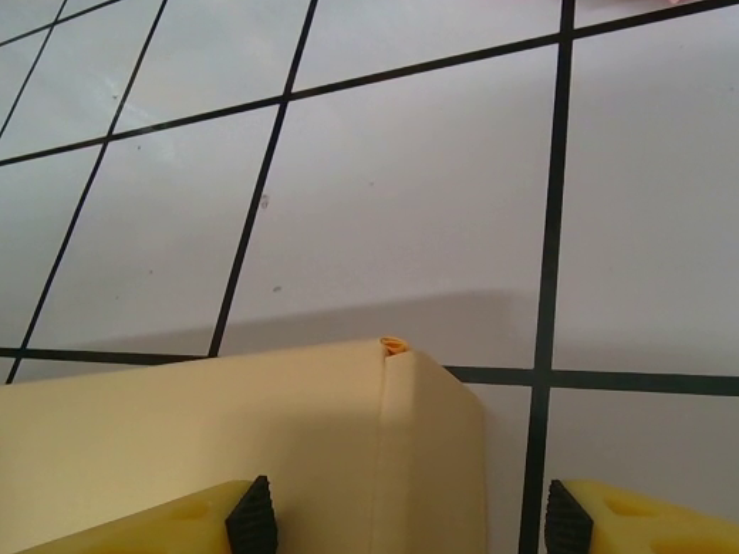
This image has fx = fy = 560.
Query: I need to know which is nearer the camera, point (628,225) or point (239,311).
Result: Point (628,225).
Query: Estimate the distance between the camera and point (104,337).
Result: 7.9 inches.
Query: What distance is point (651,398) from the camera at?
Result: 4.3 inches.
